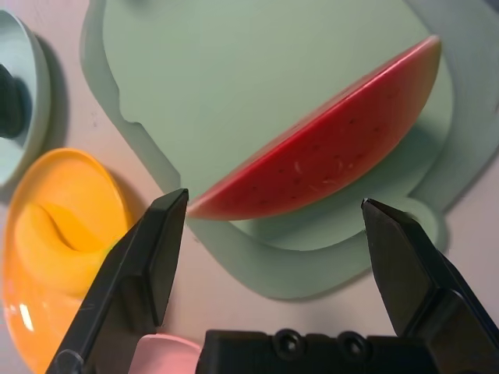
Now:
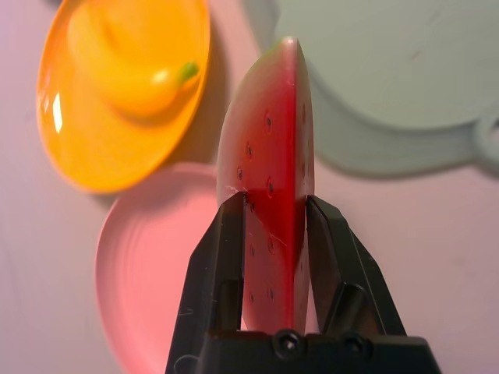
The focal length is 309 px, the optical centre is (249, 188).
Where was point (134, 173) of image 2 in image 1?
hidden
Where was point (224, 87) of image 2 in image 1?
hidden
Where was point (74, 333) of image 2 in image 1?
out of view
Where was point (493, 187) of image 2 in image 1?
hidden
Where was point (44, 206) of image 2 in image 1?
out of view
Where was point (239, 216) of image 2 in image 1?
on the gripper
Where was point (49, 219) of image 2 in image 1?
out of view
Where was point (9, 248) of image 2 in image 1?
out of view
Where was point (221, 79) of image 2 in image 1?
hidden
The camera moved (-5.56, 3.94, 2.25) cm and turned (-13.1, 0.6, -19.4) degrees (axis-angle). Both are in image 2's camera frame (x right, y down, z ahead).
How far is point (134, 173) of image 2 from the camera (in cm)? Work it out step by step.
Same point in image 1: hidden, so can't triangulate
Estimated depth ≈ 24.5 cm
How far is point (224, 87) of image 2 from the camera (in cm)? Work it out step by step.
Same point in image 1: hidden, so can't triangulate
Estimated depth ≈ 22.0 cm
